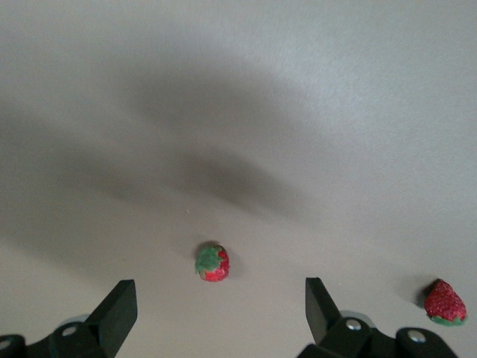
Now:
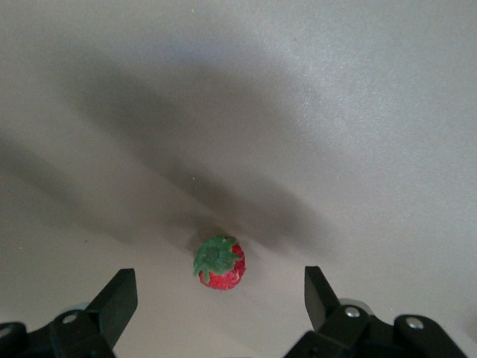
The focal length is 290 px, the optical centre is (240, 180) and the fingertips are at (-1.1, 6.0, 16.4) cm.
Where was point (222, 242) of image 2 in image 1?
[211, 250]
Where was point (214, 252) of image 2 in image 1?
[206, 257]
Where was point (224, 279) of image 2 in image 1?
[214, 274]
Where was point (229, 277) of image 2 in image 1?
[218, 273]
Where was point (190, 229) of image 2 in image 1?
[191, 244]
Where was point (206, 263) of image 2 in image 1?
[202, 265]
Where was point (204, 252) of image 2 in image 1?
[200, 258]
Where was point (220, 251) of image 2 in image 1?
[210, 256]
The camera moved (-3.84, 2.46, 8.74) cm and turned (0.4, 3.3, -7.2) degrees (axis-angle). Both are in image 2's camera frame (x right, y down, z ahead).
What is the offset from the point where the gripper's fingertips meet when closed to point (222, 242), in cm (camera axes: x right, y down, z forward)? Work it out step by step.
In image 1: (211, 250)
Lens distortion: small
Corrected for the turn = (211, 250) rotated by (-0.4, -3.3, 7.2) degrees = (185, 247)
Shift in x = 185 − 222 = -37 px
Pixels from centre = 185 − 240 = -55 px
Depth = (focal length × move right − pixels from centre × move ahead) ÷ shift = (290 × (-3.84) − (-55) × 8.74) ÷ (-37) = (-1113.6 − (-480.7)) ÷ (-37) = -632.9 ÷ (-37) = 17.1 cm
Right of the camera = (x − centre x) × depth ÷ focal length = (222 − 240) × 17.1 ÷ 290 = -1.1 cm
Down from the camera = (y − centre y) × depth ÷ focal length = (242 − 180) × 17.1 ÷ 290 = 3.7 cm
Offset = (right, down, depth) − fingertips = (-1.1, 3.7, 17.1) − (-1.1, 6.0, 16.4) = (0.0, -2.3, 0.7) cm
Between the fingers? no
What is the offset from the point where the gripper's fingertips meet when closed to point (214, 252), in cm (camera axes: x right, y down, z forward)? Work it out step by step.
In image 1: (206, 257)
Lens distortion: small
Corrected for the turn = (206, 257) rotated by (-0.4, -3.3, 7.2) degrees = (179, 254)
Shift in x = 179 − 214 = -35 px
Pixels from centre = 179 − 240 = -61 px
Depth = (focal length × move right − pixels from centre × move ahead) ÷ shift = (290 × (-3.84) − (-61) × 8.74) ÷ (-35) = (-1113.6 − (-533.14)) ÷ (-35) = -580.46 ÷ (-35) = 16.6 cm
Right of the camera = (x − centre x) × depth ÷ focal length = (214 − 240) × 16.6 ÷ 290 = -1.5 cm
Down from the camera = (y − centre y) × depth ÷ focal length = (252 − 180) × 16.6 ÷ 290 = 4.1 cm
Offset = (right, down, depth) − fingertips = (-1.5, 4.1, 16.6) − (-1.1, 6.0, 16.4) = (-0.4, -1.9, 0.2) cm
Between the fingers? no
